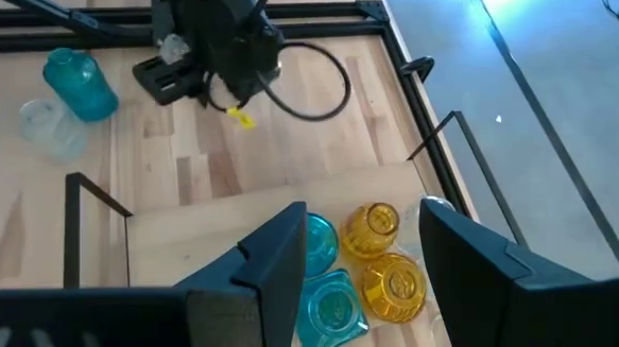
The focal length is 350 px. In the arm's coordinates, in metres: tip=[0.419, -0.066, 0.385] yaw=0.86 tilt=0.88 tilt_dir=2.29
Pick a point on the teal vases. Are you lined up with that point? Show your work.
Teal vases: pixel (327, 277)
Spot straight below the gripper: (289, 315)
Gap right in the image ≈ 0.027 m
Gap up in the image ≈ 0.025 m
Image right, in the arm's axes = (cos(yaw), sin(yaw)) = (cos(0.86), sin(0.86)) = (0.652, 0.758)
Image up, in the arm's axes = (-sin(yaw), cos(yaw)) = (-0.758, 0.652)
Move = gap right × image right + gap up × image up = 0.027 × (0.652, 0.758) + 0.025 × (-0.758, 0.652) = (-0.001, 0.037) m
New position = tip + move = (0.419, -0.066) + (-0.001, 0.037) = (0.418, -0.029) m
Length of the move = √((-0.001)² + 0.037²) = 0.037 m
Lined up (within 0.02 m)? 0.037 ≥ 0.02, so no
